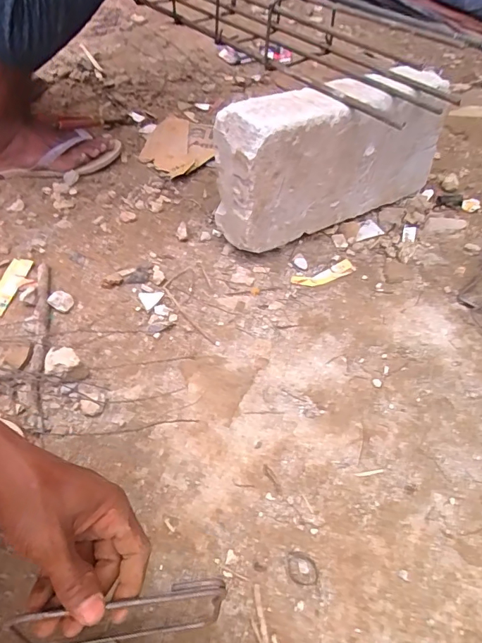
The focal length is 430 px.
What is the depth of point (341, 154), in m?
0.64
